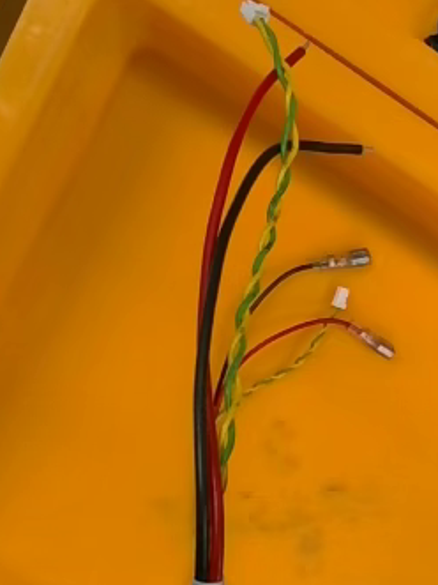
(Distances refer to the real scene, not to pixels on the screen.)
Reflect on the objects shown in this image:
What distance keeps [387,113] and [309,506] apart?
0.169 meters

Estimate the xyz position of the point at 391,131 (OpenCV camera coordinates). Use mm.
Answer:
(50, -46, 211)

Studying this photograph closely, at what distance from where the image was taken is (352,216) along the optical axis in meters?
0.278

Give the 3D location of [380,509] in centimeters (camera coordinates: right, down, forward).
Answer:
(7.1, 9.5, 29.7)

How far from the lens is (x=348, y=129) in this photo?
21.2 centimetres

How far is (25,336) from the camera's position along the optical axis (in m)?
0.289

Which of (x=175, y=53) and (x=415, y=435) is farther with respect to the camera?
(x=415, y=435)

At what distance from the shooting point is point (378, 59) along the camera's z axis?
0.208m

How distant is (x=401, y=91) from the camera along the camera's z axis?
20.9cm

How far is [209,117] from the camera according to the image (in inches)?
10.79

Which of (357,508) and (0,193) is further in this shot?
(357,508)

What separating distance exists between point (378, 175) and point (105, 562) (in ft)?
0.668

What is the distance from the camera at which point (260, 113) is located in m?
0.261

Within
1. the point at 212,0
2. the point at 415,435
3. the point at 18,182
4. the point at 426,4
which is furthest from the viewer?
the point at 415,435

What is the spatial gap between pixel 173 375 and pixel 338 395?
0.069 metres

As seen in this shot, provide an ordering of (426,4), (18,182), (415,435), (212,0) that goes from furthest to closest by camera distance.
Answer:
1. (415,435)
2. (426,4)
3. (18,182)
4. (212,0)

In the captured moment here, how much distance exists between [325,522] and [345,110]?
178mm

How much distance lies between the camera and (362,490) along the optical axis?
0.296 m

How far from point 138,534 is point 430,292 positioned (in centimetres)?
16.3

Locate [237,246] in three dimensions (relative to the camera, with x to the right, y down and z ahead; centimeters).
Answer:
(0.7, -1.7, 28.0)

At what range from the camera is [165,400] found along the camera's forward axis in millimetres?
292
